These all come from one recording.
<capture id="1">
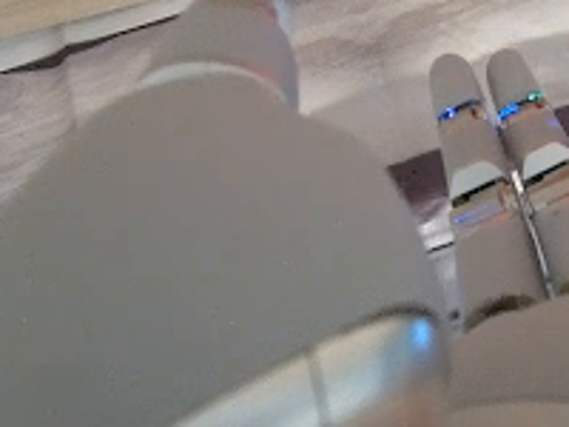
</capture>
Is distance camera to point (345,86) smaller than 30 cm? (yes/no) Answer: No
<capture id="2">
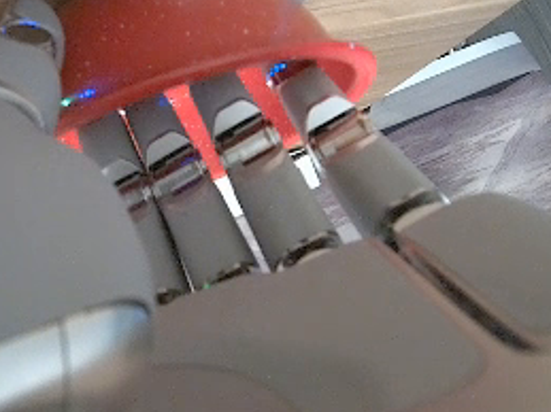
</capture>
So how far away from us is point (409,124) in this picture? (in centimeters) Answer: 66.2
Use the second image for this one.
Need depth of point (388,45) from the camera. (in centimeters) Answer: 34.8
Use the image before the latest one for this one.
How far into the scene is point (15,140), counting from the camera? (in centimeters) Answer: 57.1
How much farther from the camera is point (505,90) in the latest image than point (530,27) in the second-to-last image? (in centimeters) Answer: 20.0
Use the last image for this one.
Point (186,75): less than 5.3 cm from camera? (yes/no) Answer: No
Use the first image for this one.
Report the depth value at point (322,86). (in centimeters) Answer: 50.6
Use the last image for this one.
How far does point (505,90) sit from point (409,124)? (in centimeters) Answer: 11.8
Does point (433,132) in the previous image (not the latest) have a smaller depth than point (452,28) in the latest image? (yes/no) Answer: No
